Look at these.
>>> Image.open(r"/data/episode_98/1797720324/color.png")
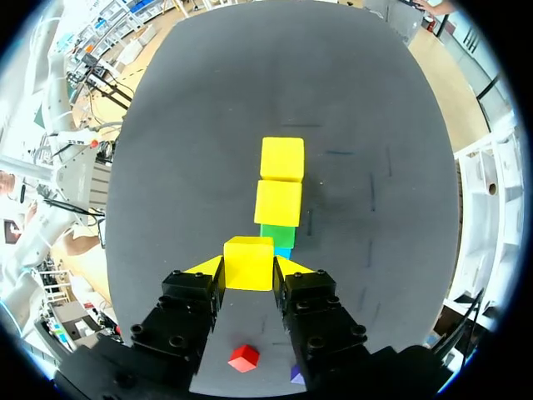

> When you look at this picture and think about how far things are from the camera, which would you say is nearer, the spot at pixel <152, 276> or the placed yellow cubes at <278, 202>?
The placed yellow cubes at <278, 202>
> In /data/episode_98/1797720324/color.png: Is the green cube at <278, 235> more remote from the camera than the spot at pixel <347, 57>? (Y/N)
N
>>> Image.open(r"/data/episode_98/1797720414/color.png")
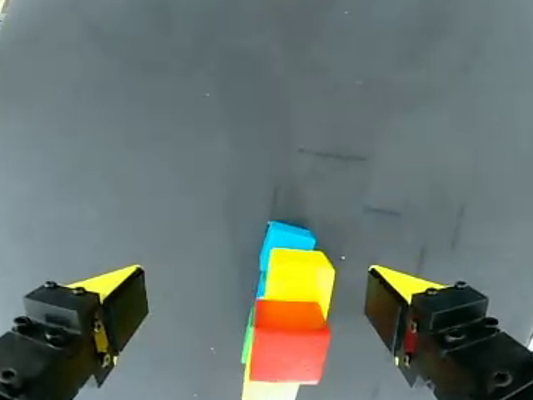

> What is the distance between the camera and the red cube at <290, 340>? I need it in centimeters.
11.2 cm
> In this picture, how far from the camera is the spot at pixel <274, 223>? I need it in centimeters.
21.8 cm
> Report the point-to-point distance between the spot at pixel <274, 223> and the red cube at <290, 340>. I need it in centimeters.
11.3 cm
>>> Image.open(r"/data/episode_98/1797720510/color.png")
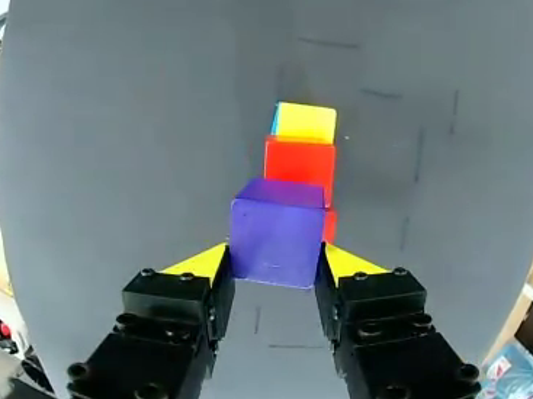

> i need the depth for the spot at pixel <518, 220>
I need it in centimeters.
26.4 cm
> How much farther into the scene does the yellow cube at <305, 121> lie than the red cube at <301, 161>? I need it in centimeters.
2.3 cm
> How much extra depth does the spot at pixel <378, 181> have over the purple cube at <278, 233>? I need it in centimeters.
15.6 cm
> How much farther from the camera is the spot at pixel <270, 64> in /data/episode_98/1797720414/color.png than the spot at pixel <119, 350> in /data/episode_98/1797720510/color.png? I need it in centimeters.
14.9 cm
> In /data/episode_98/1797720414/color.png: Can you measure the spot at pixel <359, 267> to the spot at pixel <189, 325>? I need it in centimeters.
14.7 cm
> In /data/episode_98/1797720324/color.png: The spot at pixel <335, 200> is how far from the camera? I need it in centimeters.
19.3 cm
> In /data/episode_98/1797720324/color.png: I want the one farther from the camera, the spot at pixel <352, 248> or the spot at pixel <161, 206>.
The spot at pixel <161, 206>
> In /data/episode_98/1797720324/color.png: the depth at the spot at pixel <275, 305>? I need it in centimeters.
18.9 cm
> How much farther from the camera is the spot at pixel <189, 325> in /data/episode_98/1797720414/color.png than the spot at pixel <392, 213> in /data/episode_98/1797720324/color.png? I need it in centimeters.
6.2 cm
